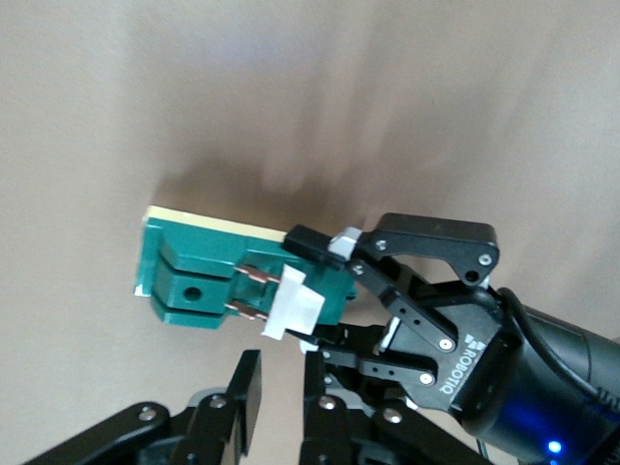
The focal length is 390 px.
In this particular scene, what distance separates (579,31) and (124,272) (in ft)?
0.905

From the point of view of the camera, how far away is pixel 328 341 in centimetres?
20.6

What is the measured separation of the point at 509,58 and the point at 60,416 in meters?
0.339

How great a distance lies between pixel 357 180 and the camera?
0.708ft

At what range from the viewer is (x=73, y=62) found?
0.168 meters

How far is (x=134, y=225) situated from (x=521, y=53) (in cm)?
22.3

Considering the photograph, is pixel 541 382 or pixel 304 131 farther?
pixel 304 131

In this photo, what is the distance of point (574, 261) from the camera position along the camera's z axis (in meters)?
0.268

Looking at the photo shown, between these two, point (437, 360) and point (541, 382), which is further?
point (437, 360)

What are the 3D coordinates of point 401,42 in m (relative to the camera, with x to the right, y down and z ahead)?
(0.045, -0.093, 0.189)

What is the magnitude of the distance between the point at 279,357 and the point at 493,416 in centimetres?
13.5

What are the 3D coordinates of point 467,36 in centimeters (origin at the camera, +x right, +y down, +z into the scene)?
(7.9, -9.9, 19.4)

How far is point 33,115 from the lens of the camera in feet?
0.570

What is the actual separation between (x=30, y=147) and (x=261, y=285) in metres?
0.125

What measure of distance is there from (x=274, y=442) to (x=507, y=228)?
227 mm

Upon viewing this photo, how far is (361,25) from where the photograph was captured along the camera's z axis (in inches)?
7.20

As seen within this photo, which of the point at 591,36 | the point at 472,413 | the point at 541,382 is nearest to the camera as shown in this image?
the point at 541,382

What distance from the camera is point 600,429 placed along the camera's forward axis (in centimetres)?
15.2

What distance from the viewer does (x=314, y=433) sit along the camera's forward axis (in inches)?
3.94

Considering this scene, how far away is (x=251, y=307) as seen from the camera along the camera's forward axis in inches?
7.73

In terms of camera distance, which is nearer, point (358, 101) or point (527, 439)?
point (527, 439)

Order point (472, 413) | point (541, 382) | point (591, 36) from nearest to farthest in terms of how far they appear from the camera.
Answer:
point (541, 382) → point (472, 413) → point (591, 36)

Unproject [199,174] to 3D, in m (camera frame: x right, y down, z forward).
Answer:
(-0.056, -0.030, 0.199)
